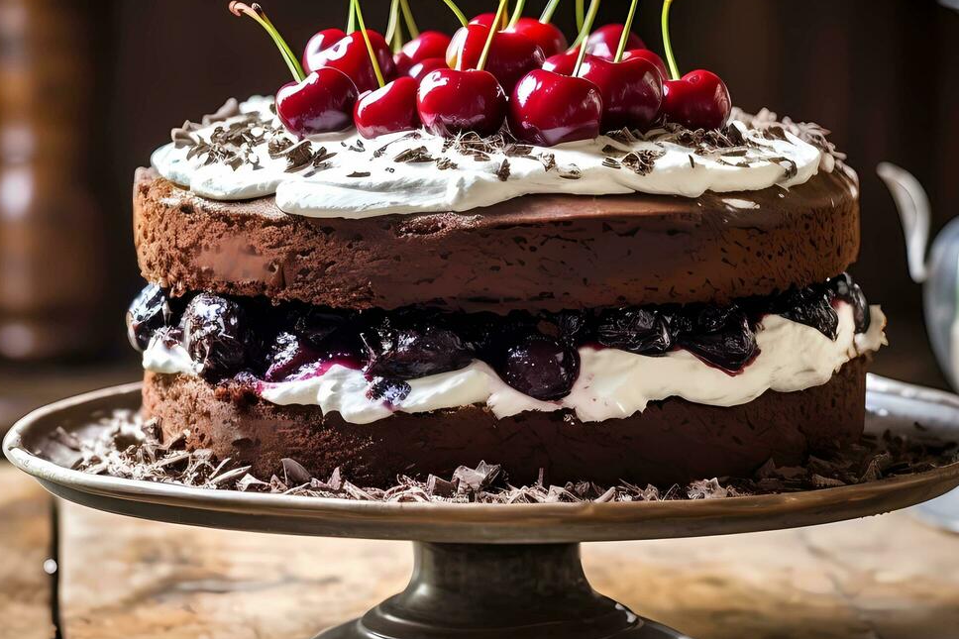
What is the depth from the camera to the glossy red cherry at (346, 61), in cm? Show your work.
Edge pixels: (305, 64), (394, 64)
Actual span across the line of sight ≈ 2.5 cm
Span in pixels = 394 − 305 = 89 px
Focal length ≈ 3590 px
Distance from the camera = focal length × actual span / span in pixels = 3590 × 2.5 / 89 = 100.8 cm
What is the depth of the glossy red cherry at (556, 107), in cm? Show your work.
Edge pixels: (509, 107), (602, 107)
Actual span across the line of sight ≈ 2.5 cm
Span in pixels = 602 − 509 = 93 px
Distance from the camera = focal length × actual span / span in pixels = 3590 × 2.5 / 93 = 96.5 cm
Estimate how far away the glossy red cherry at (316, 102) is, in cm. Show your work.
Edge pixels: (274, 102), (356, 102)
Actual span across the line of sight ≈ 2.3 cm
Span in pixels = 356 − 274 = 82 px
Distance from the camera = focal length × actual span / span in pixels = 3590 × 2.3 / 82 = 100.7 cm
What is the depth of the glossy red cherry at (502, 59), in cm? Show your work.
Edge pixels: (456, 31), (540, 67)
Actual span across the line of sight ≈ 2.6 cm
Span in pixels = √((540 − 456)² + (67 − 31)²) = 91 px
Distance from the camera = focal length × actual span / span in pixels = 3590 × 2.6 / 91 = 102.6 cm
